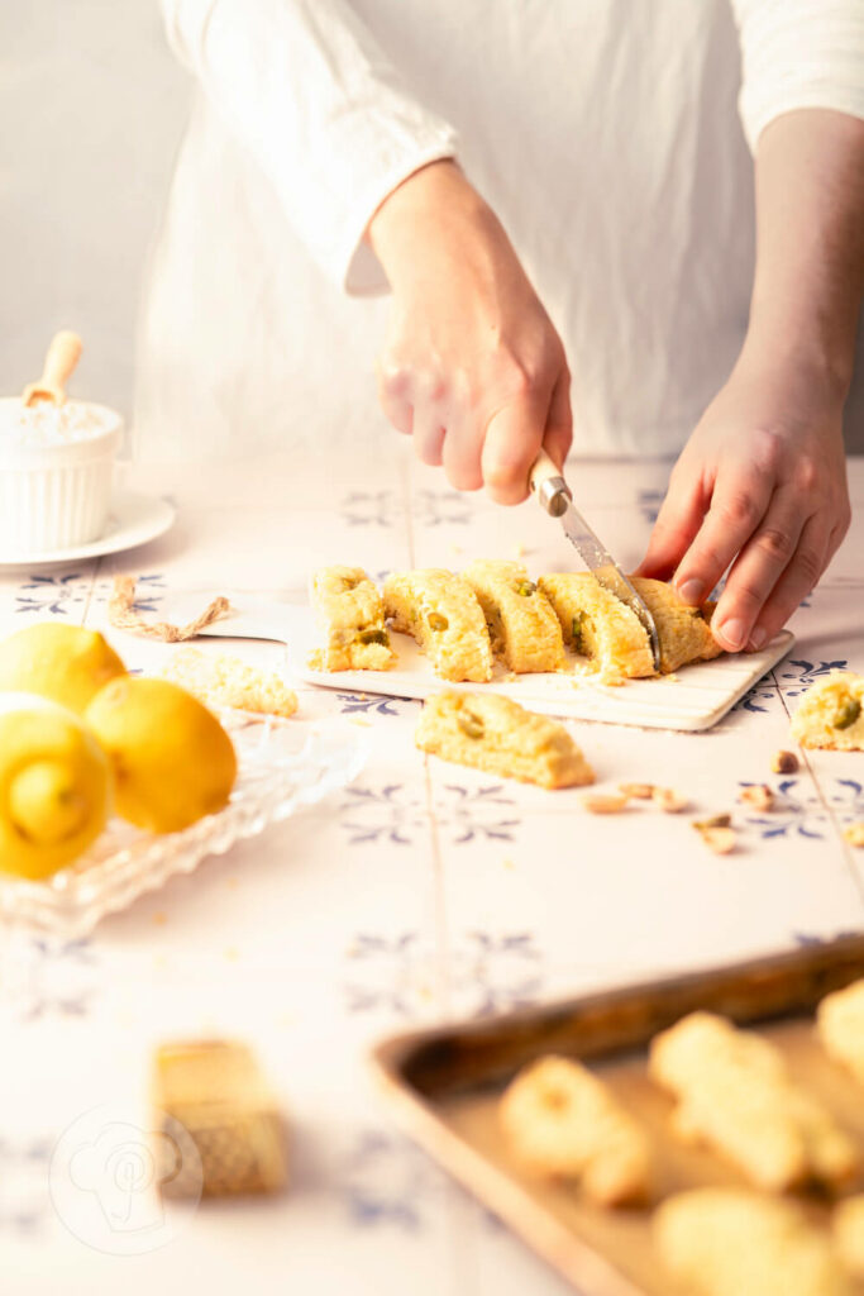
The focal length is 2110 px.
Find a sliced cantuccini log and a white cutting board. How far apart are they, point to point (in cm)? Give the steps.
Sliced cantuccini log: at (442, 622), depth ≈ 111.6 cm
White cutting board: at (530, 691), depth ≈ 110.0 cm
Offset across the image ≈ 5.9 cm
Depth offset = 111.6 - 110.0 = 1.6 cm
Total distance = sqrt(offset across the image^2 + depth offset^2) = sqrt(5.9^2 + 1.6^2) = 6.1 cm
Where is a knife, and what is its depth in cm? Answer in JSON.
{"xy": [588, 543], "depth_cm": 115.0}
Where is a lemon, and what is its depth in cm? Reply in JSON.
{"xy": [162, 752], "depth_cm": 90.0}
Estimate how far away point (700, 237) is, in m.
1.48
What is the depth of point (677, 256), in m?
1.48
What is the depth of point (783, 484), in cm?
115.4
